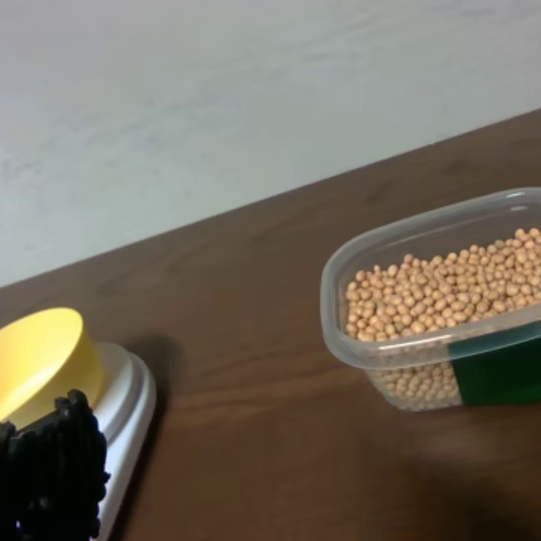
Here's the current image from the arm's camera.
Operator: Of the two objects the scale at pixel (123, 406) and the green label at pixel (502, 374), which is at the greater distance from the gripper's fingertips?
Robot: the scale
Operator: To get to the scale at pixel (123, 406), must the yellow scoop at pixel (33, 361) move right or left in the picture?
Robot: right
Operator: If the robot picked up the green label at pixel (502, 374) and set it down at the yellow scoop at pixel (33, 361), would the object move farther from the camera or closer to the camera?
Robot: farther
